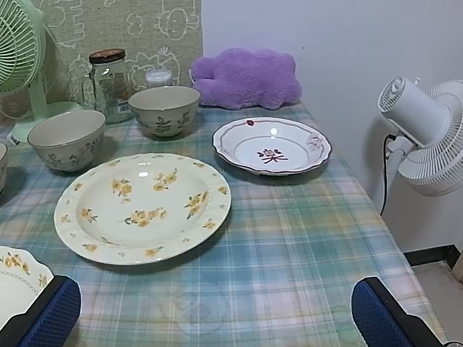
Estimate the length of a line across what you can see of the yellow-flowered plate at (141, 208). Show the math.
Physical span ~ 20.4 cm
Opposite edges: (55, 225), (230, 192)
Apparent span = sqrt((230 - 55)**2 + (225 - 192)**2) = 178 px
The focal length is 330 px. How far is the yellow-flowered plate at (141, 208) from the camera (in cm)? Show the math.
Depth = focal length * physical span / apparent span = 330 * 20.4 / 178 = 37.8 cm
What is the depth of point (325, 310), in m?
0.284
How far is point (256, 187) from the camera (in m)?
0.452
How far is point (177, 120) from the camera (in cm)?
53.4
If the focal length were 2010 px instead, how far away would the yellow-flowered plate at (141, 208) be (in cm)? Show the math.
Depth = focal length * physical span / apparent span = 2010 * 20.4 / 178 = 230.4 cm
